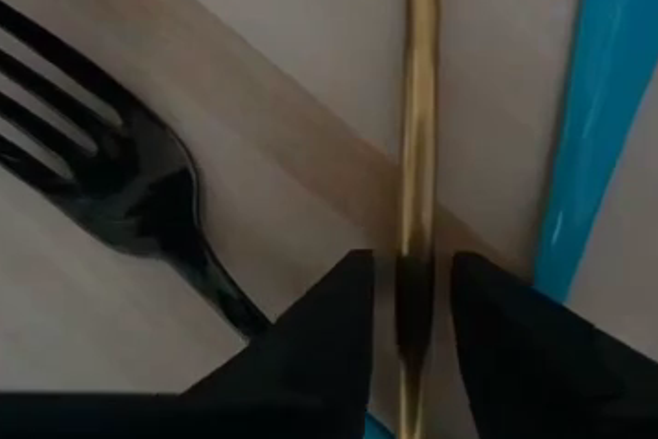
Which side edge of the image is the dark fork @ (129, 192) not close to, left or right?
Right
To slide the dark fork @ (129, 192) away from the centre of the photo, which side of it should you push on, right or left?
Right
